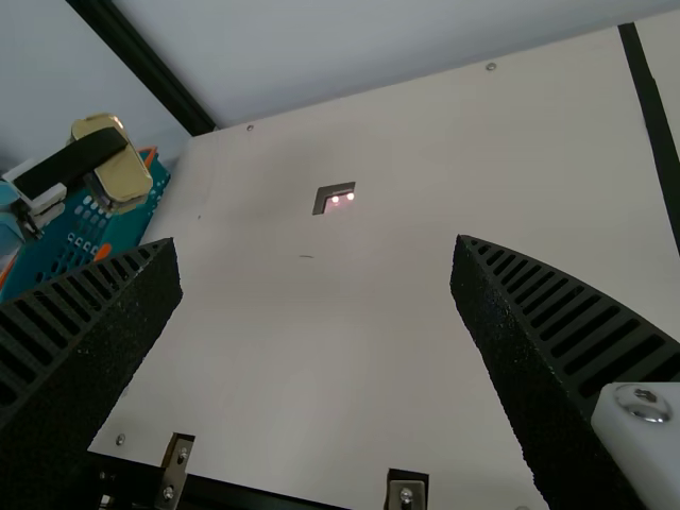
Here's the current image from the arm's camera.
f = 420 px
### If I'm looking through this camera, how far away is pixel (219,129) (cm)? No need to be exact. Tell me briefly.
Relative to the camera, pixel (219,129) sits at a depth of 89cm.

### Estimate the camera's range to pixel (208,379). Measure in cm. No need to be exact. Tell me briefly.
From the lens, pixel (208,379) is about 53cm away.

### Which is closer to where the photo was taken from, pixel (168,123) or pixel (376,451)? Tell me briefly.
Of pixel (168,123) and pixel (376,451), the camera is closer to pixel (376,451).

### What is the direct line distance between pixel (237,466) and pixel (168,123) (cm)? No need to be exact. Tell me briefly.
The estimated distance from pixel (168,123) to pixel (237,466) is 75cm.

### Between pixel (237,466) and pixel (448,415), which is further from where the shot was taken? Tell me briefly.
Ranking pixel (448,415) and pixel (237,466) by depth, the farther comes out as pixel (237,466).

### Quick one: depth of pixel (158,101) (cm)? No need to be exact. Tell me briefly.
Measured from the camera, pixel (158,101) is 87cm away.

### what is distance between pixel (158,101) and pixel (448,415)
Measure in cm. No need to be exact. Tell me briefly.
The segment joining pixel (158,101) and pixel (448,415) has a length of 83cm.

